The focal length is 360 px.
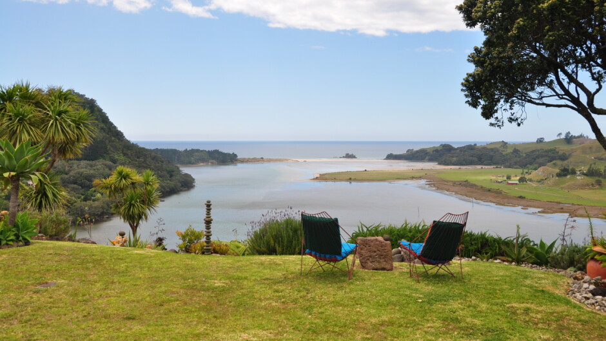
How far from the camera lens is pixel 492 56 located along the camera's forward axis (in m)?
8.62

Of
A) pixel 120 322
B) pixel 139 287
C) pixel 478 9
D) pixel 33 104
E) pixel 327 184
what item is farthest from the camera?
pixel 327 184

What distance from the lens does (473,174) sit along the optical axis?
5750 centimetres

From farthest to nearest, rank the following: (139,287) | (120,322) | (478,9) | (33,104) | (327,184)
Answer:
(327,184) > (33,104) > (478,9) > (139,287) > (120,322)

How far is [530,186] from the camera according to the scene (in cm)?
4119

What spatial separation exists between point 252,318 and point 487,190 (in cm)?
4228

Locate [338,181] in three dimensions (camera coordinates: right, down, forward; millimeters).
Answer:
(5118, 1550, 52406)

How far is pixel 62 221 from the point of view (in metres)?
11.9

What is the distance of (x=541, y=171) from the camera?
1919 inches

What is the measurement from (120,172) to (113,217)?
19.4 metres

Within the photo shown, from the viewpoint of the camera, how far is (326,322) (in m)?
4.21

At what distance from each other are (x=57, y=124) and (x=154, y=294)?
8.37m

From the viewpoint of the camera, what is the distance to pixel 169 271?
6371 mm

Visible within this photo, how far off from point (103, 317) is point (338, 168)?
72.1 metres

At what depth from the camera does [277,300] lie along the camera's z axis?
4.99m

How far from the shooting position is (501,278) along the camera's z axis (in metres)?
6.22

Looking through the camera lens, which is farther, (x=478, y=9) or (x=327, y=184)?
(x=327, y=184)

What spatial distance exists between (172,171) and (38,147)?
124ft

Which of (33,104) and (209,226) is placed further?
(33,104)

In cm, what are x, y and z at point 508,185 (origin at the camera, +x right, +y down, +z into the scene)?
(2455, 181, 4288)

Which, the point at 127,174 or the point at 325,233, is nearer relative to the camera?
the point at 325,233

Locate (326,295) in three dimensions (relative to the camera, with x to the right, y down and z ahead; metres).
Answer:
(0.34, 1.80, 5.16)

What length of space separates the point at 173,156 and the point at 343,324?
3142 inches
